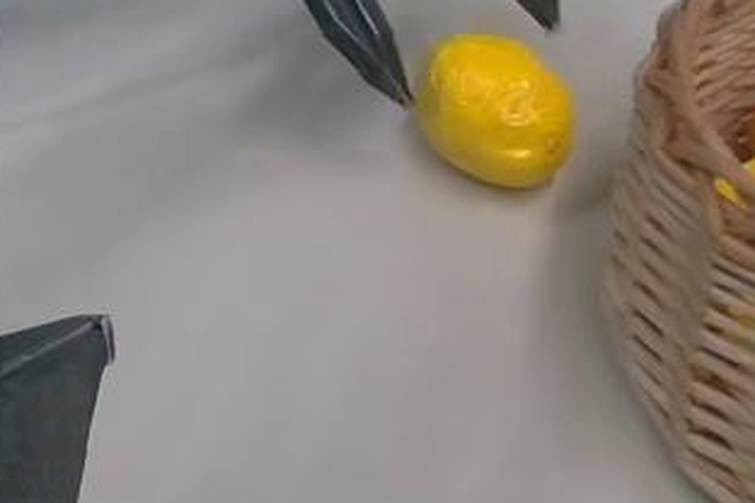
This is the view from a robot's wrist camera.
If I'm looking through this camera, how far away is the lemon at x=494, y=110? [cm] Around 34.1 centimetres.
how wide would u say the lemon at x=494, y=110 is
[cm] Around 6.1 centimetres.
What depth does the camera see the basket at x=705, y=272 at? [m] Around 0.229 metres.
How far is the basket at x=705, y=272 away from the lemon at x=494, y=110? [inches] Around 5.2 inches.
